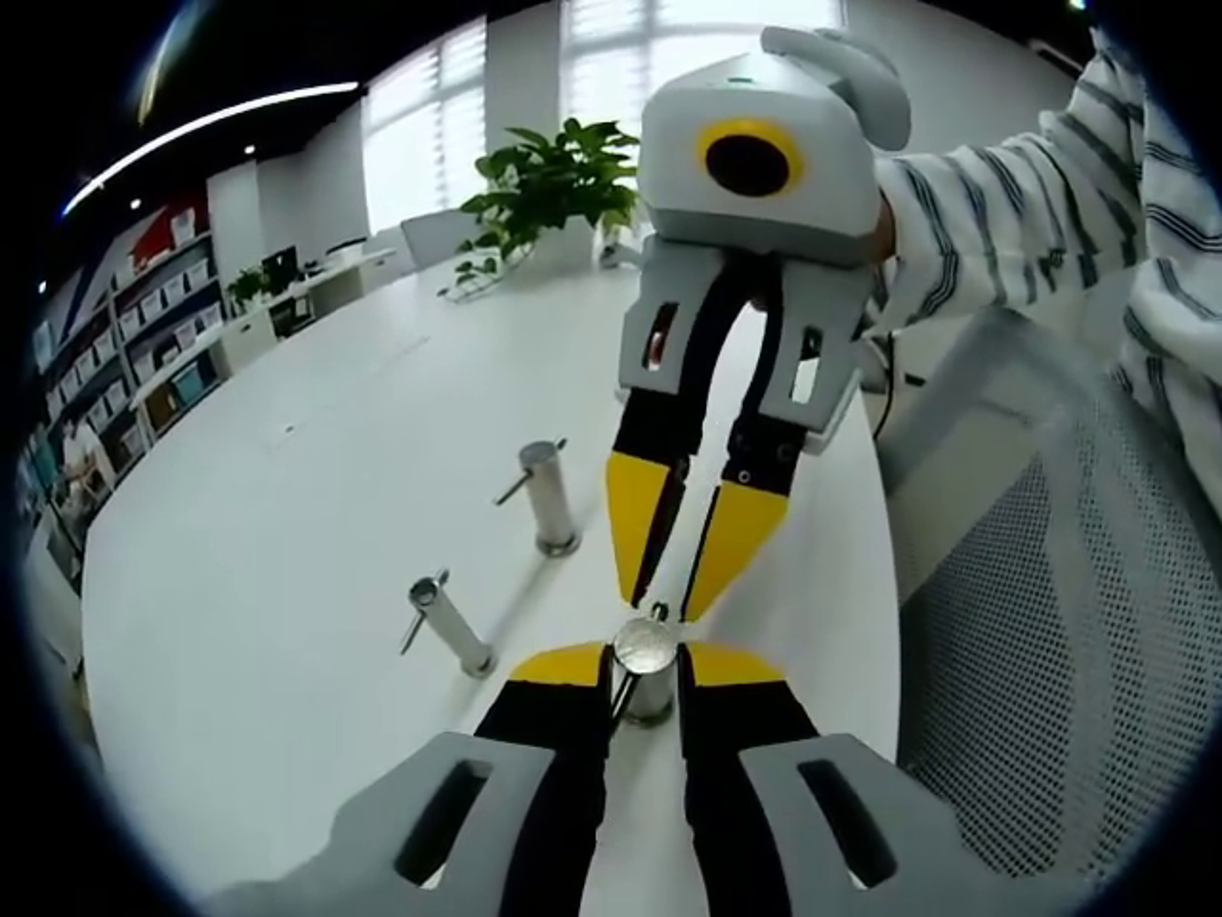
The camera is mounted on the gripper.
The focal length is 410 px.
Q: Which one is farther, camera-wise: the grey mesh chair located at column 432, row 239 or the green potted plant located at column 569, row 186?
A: Between the grey mesh chair located at column 432, row 239 and the green potted plant located at column 569, row 186, the more distant from the lens is the grey mesh chair.
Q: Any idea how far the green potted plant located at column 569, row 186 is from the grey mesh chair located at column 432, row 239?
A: The straight-line distance between the green potted plant located at column 569, row 186 and the grey mesh chair located at column 432, row 239 is 75 cm.
